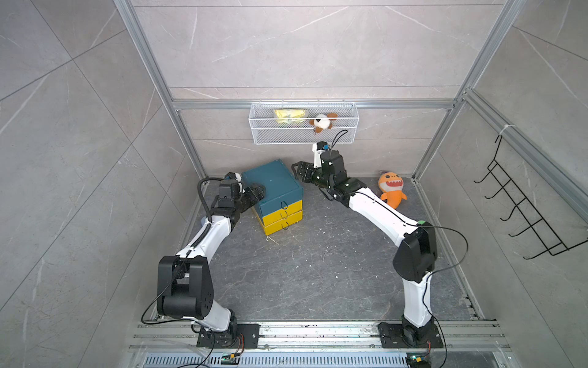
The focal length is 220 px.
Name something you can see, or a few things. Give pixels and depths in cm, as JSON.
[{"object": "brown white plush dog", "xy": [321, 122], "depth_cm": 87.3}, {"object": "yellow item in basket", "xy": [282, 116], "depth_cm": 85.5}]
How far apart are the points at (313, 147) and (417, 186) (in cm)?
78.9
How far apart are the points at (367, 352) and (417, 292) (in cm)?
31.8
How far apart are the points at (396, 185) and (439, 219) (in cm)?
28.3
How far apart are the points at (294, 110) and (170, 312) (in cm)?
72.1
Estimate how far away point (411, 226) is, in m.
0.525
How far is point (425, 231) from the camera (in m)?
0.515
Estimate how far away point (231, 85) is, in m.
0.891
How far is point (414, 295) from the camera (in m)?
0.582
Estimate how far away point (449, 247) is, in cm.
102.1
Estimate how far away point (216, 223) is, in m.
0.600
